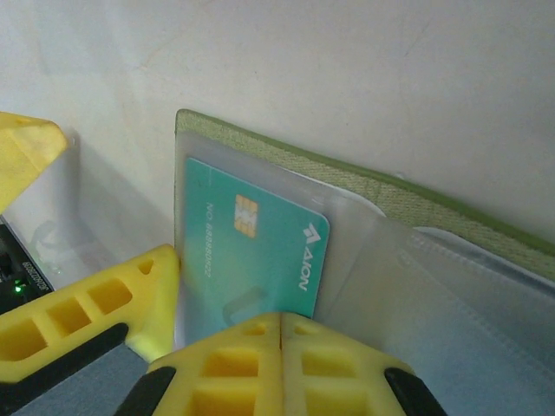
<question>How far into the scene is point (x=77, y=48), counting from the camera?
Options: 27.3 cm | 15.1 cm</question>
<answer>15.1 cm</answer>
<question>I'd like the distance from the camera to point (x=502, y=227).
Options: 3.1 cm | 6.2 cm</question>
<answer>6.2 cm</answer>
<question>Who's farther from the camera here, point (x=93, y=17) or point (x=518, y=315)?
Options: point (x=518, y=315) | point (x=93, y=17)</question>
<answer>point (x=93, y=17)</answer>
<question>Depth to point (x=442, y=393), please.
Options: 7.8 cm | 34.6 cm | 16.5 cm | 3.7 cm</question>
<answer>7.8 cm</answer>
<question>Point (x=133, y=151) is less than 6.8 cm from camera, true?
Options: No | Yes</question>
<answer>No</answer>
<question>Point (x=293, y=356) — depth?
Options: 1.2 cm | 3.8 cm | 2.2 cm | 6.8 cm</question>
<answer>6.8 cm</answer>
